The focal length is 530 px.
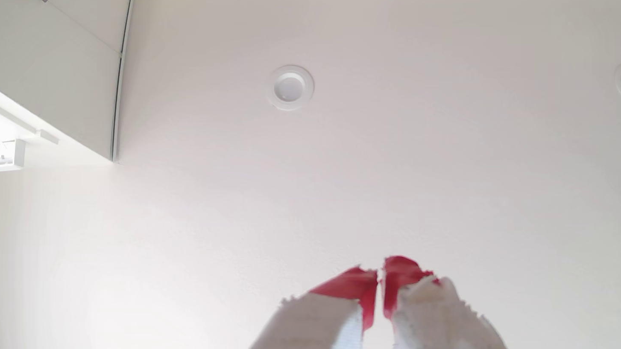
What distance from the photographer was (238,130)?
830 mm

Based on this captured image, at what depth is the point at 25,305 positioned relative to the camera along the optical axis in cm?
83.7

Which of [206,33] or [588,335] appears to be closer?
[588,335]

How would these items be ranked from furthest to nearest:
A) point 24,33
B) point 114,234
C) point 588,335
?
point 114,234 > point 588,335 > point 24,33

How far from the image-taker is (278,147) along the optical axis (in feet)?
2.680

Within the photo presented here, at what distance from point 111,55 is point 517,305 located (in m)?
0.772

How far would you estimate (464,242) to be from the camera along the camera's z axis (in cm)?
75.7

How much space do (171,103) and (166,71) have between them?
0.062 meters

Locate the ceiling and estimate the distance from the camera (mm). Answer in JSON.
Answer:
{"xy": [393, 148], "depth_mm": 794}

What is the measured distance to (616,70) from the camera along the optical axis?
0.768 metres

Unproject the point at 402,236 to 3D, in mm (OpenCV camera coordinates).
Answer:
(135, 92, 771)

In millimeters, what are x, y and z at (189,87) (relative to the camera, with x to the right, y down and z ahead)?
(-203, -145, 856)

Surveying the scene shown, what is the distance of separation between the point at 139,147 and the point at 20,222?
308mm

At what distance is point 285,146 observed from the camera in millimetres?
816

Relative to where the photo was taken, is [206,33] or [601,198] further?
[206,33]

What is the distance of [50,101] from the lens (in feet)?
2.102

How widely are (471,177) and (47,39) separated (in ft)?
2.159

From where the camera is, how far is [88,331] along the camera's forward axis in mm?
808
